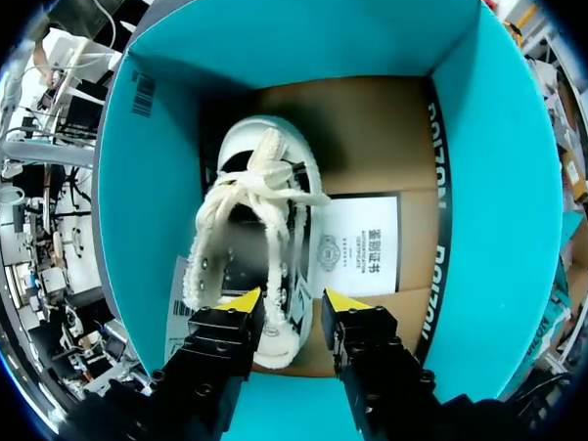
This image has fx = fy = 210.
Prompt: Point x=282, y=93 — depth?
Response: 0.209 meters

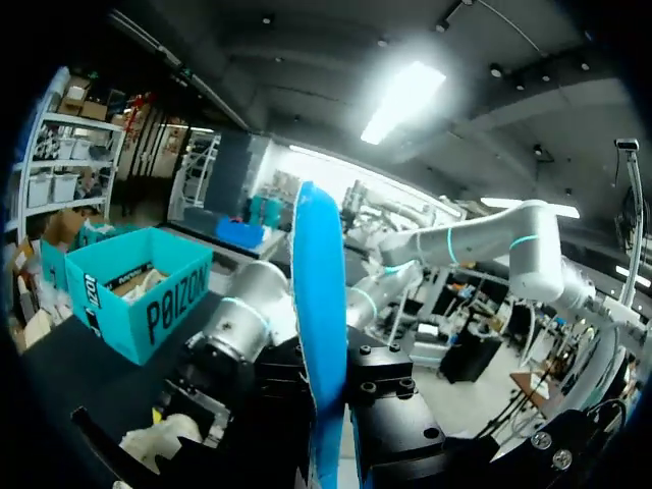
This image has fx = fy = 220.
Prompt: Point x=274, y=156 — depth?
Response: 5.224 meters

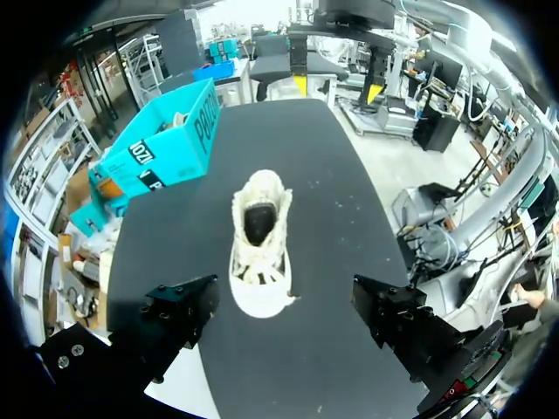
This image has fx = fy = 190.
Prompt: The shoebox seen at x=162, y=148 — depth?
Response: 0.329 meters

